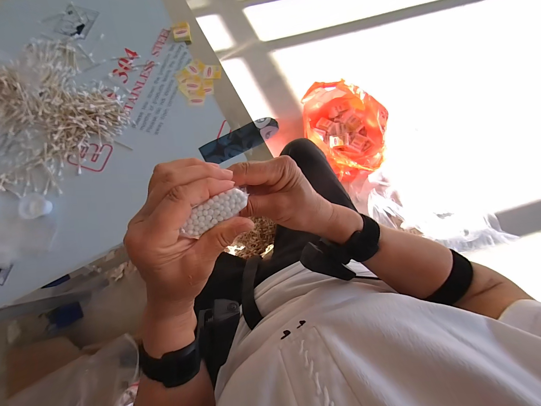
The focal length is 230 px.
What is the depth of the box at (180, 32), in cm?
59.6
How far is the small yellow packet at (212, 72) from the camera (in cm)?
58.3
